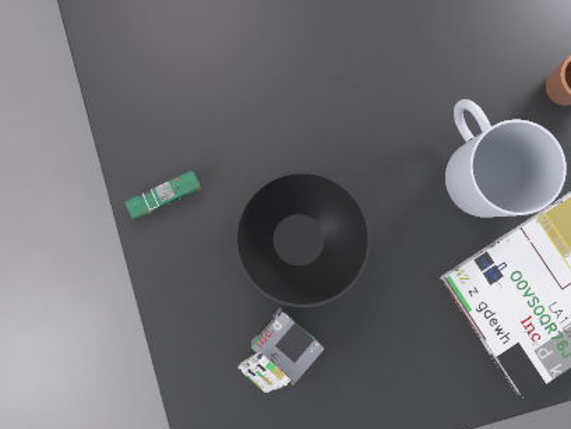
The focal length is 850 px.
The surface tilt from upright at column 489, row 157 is 90°.
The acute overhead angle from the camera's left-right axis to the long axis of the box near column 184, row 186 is 25°.
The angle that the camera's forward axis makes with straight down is 4°.
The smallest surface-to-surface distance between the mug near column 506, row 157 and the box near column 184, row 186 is 271 mm.
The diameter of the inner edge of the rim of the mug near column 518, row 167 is 89 mm.
